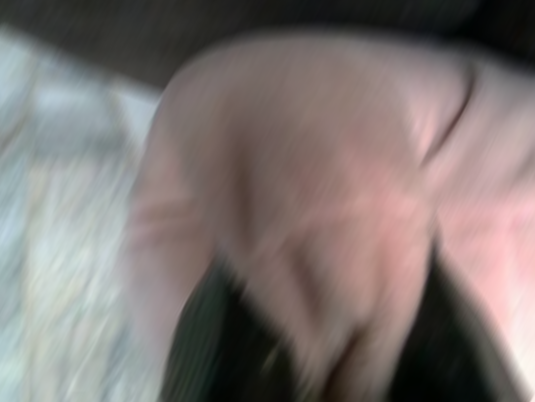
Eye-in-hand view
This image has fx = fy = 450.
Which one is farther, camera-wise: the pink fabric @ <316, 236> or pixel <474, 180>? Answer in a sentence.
Between the pink fabric @ <316, 236> and pixel <474, 180>, the one lying at greater depth is pixel <474, 180>.
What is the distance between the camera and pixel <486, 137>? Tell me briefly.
The camera's distance to pixel <486, 137> comes out to 112 millimetres.
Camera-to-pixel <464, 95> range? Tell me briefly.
The camera is separated from pixel <464, 95> by 118 millimetres.
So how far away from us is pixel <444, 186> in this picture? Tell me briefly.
In camera coordinates, pixel <444, 186> has a depth of 104 millimetres.
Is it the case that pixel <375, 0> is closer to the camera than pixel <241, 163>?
no
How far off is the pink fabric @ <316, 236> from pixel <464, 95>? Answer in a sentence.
Going straight from pixel <464, 95> to the pink fabric @ <316, 236> covers 85 millimetres.
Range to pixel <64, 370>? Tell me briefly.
Measured from the camera, pixel <64, 370> is 414 millimetres away.
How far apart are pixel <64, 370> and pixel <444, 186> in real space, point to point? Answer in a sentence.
The real-world distance between pixel <64, 370> and pixel <444, 186> is approximately 414 millimetres.
